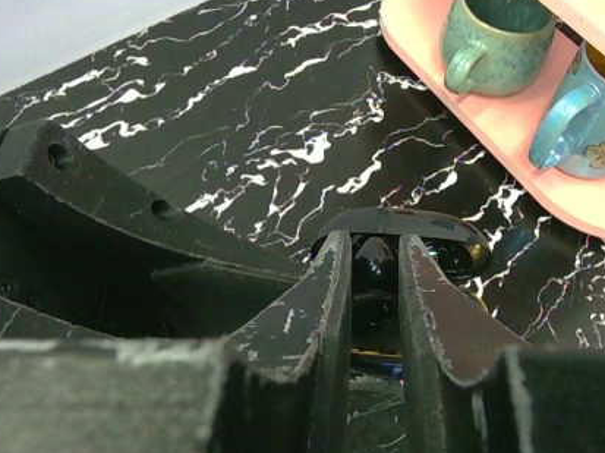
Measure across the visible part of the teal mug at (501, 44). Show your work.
Actual size ≈ 9.8 cm
Edges: (446, 16), (541, 64)
Size in the image = √((541 − 446)² + (64 − 16)²) = 106 px
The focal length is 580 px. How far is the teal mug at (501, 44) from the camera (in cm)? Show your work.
Distance = focal length × actual size ÷ size in the image = 580 × 9.8 ÷ 106 = 53.6 cm
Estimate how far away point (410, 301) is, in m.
0.10
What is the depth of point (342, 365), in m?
0.10
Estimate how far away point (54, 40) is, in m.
0.58
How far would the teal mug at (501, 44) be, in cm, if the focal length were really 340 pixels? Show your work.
Distance = focal length × actual size ÷ size in the image = 340 × 9.8 ÷ 106 = 31.4 cm
